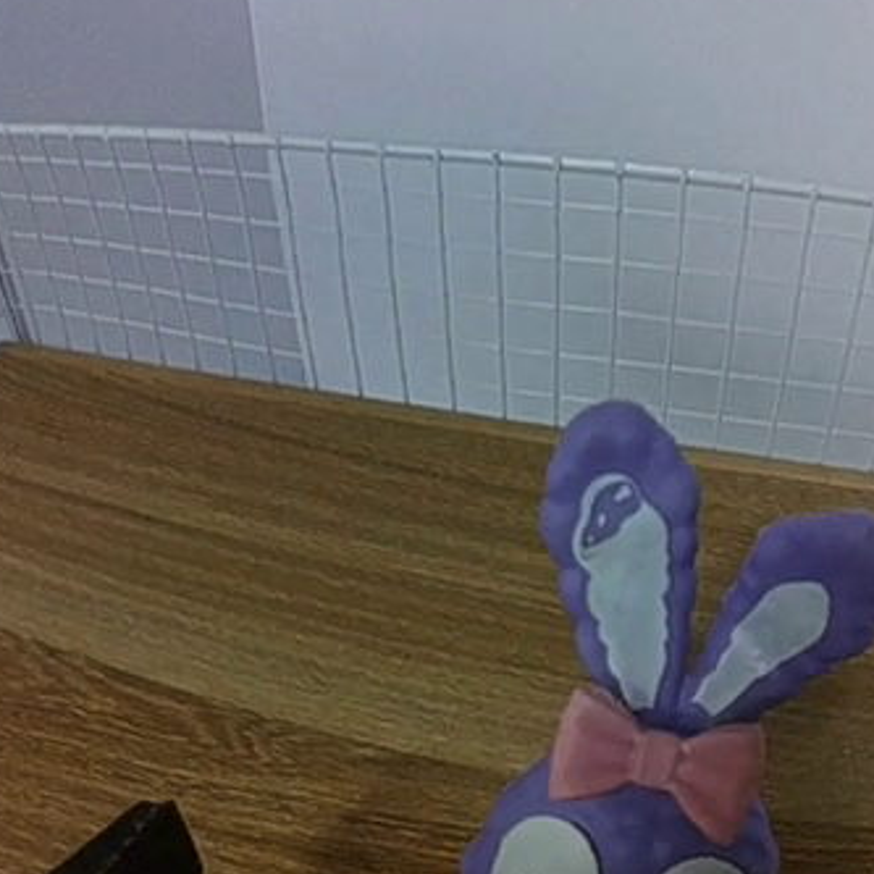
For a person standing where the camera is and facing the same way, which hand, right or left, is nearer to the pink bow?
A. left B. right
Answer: B.
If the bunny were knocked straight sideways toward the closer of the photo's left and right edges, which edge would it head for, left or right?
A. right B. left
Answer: A.
